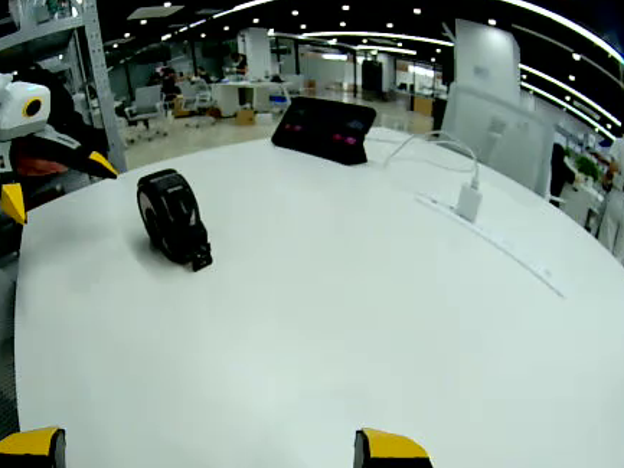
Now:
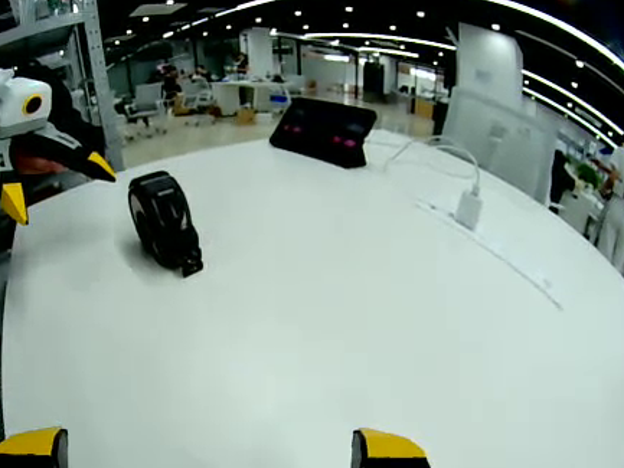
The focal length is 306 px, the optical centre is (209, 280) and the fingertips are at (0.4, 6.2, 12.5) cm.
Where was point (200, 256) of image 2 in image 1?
[209, 250]
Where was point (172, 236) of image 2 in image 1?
[181, 232]
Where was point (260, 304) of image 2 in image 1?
[267, 297]
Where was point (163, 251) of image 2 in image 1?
[172, 246]
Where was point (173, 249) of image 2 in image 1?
[182, 245]
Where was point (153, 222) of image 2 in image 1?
[162, 218]
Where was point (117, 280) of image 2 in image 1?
[125, 276]
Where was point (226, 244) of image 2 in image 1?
[233, 241]
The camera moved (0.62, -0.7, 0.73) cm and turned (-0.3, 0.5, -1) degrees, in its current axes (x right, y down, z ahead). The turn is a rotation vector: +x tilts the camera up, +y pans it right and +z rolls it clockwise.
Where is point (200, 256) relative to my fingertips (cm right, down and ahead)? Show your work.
Same point in image 1: (209, 250)
Lens distortion: small
Without the rotation = (209, 250) rotated by (0.3, -0.5, 1) degrees = (207, 248)
Shift in y = 248 - 256 = -8 px, too small to triangulate
Estimated depth ≈ 30.4 cm
Right of the camera = (x - centre x) × depth / focal length = (200 - 209) × 30.4 / 306 = -0.9 cm
Down from the camera = (y - centre y) × depth / focal length = (256 - 280) × 30.4 / 306 = -2.4 cm
Offset = (right, down, depth) - fingertips = (-0.9, -2.4, 30.4) - (0.4, 6.2, 12.5) = (-1.3, -8.6, 17.9) cm
Between the fingers? no
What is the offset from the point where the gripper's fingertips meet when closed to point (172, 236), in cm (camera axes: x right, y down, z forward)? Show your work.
Same point in image 1: (181, 232)
Lens distortion: small
Without the rotation = (181, 232) rotated by (0.3, -0.5, 1) degrees = (179, 230)
Shift in x = 179 - 172 = 7 px, too small to triangulate
Estimated depth ≈ 28.7 cm
Right of the camera = (x - centre x) × depth / focal length = (172 - 209) × 28.7 / 306 = -3.5 cm
Down from the camera = (y - centre y) × depth / focal length = (236 - 280) × 28.7 / 306 = -4.1 cm
Offset = (right, down, depth) - fingertips = (-3.5, -4.1, 28.7) - (0.4, 6.2, 12.5) = (-3.9, -10.3, 16.2) cm
Between the fingers? no
